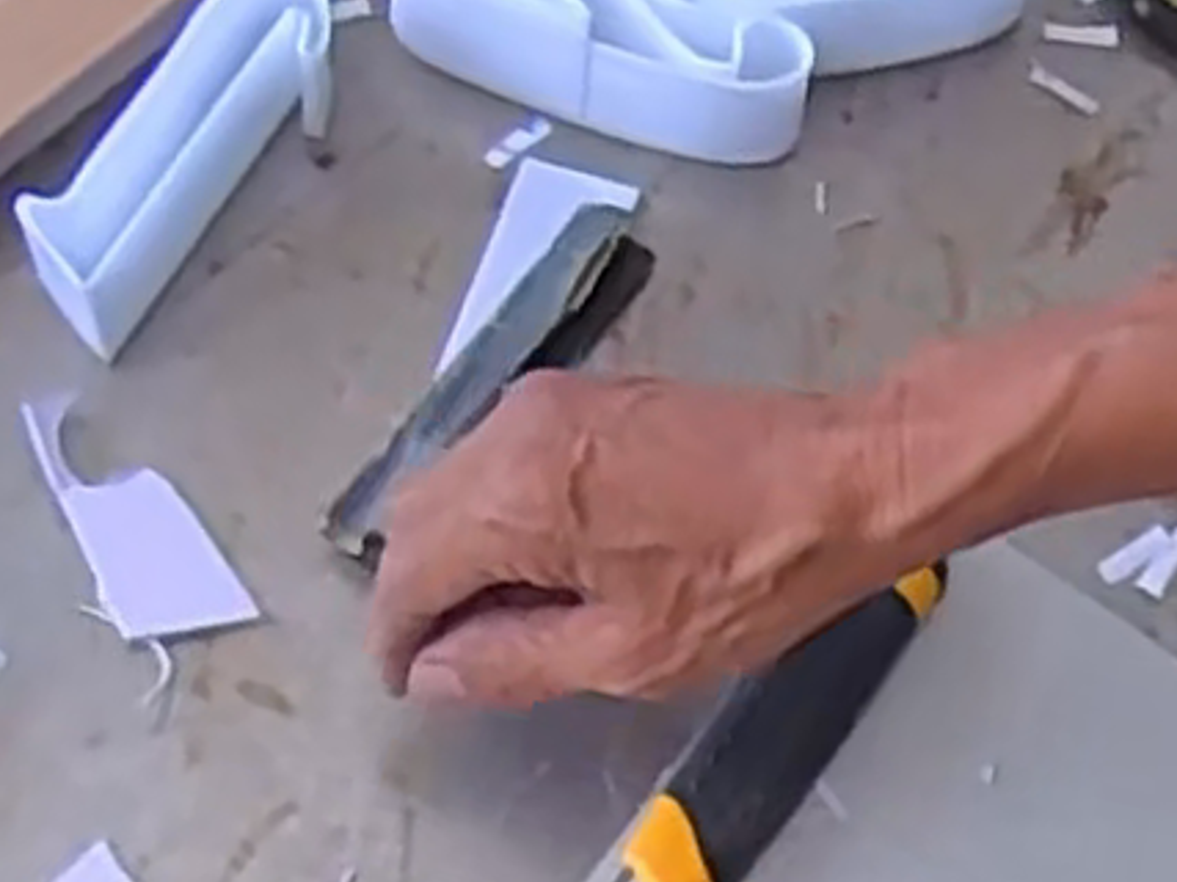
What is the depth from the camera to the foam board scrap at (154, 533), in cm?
53.6
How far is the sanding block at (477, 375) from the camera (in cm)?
55.9
